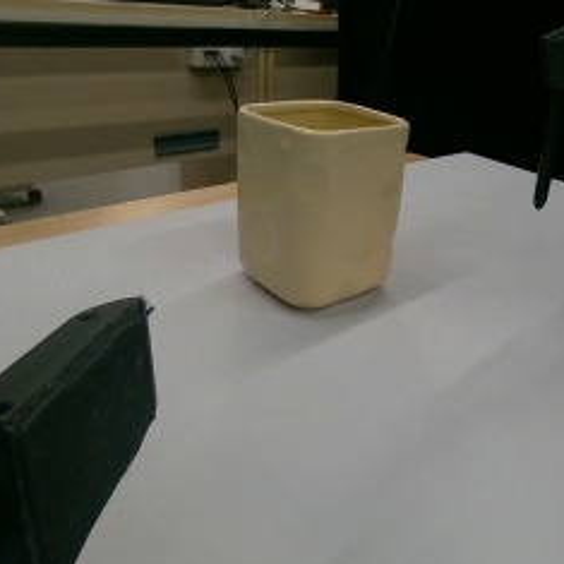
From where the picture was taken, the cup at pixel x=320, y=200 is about 27.6 cm away.
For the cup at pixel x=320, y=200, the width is 9.7 cm.
